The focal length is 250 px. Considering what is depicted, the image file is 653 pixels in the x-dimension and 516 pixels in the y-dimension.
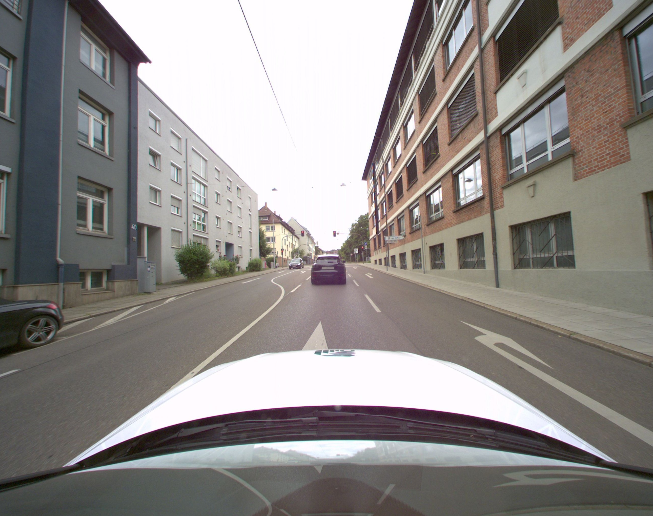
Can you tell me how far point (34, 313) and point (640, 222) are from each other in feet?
42.2

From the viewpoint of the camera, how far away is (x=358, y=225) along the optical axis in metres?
66.1

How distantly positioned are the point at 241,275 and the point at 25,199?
18552 mm

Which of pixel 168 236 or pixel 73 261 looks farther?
pixel 168 236

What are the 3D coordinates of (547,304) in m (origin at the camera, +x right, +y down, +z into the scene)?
(5.94, 1.23, 6.49)

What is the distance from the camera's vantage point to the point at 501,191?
9269 millimetres

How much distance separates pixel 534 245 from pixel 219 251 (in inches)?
1089

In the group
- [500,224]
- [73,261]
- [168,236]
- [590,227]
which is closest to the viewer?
[590,227]

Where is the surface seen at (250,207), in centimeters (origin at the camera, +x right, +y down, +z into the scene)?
(-1213, -786, 3934)

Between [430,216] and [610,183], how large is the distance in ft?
37.1

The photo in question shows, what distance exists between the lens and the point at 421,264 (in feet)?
62.9

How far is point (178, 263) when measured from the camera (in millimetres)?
18800

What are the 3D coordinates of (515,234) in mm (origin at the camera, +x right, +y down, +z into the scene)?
(6939, -842, 8835)

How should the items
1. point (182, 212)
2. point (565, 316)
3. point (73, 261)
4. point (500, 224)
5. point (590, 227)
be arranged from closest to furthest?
point (565, 316) < point (590, 227) < point (500, 224) < point (73, 261) < point (182, 212)

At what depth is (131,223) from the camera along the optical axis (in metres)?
12.8

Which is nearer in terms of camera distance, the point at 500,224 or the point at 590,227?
the point at 590,227

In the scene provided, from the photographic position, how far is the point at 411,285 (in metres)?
12.3

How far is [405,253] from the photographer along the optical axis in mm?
22694

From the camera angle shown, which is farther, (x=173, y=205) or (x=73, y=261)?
(x=173, y=205)

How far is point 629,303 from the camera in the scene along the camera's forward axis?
5283 millimetres

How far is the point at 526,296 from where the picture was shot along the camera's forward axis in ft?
24.5

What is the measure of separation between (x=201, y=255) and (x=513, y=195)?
19.5m

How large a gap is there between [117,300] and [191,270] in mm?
7392
